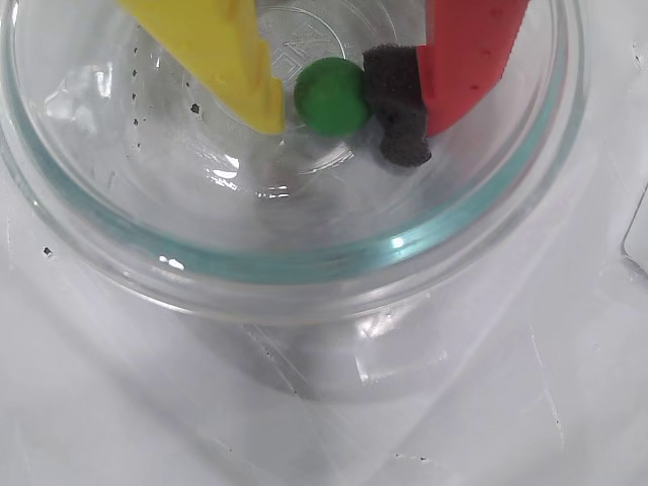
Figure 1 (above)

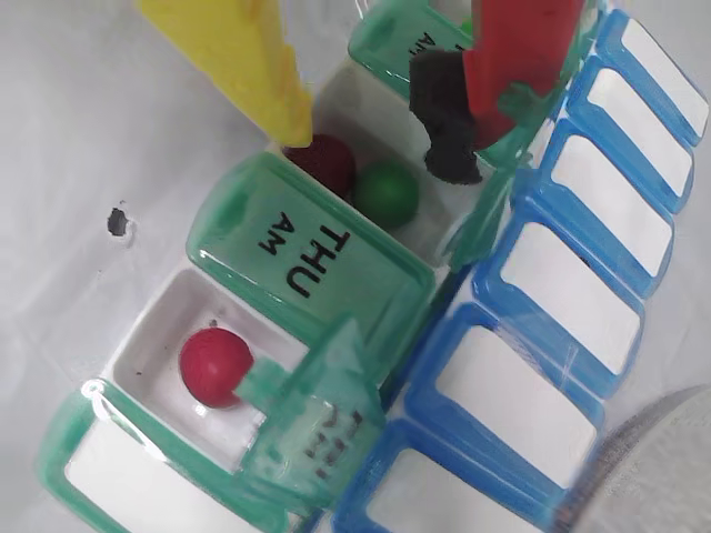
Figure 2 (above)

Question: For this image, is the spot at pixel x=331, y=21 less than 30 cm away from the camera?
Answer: Yes.

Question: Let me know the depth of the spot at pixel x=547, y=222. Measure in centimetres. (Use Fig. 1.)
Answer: 10.8 cm.

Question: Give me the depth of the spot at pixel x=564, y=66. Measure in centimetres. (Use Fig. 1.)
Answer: 11.0 cm.

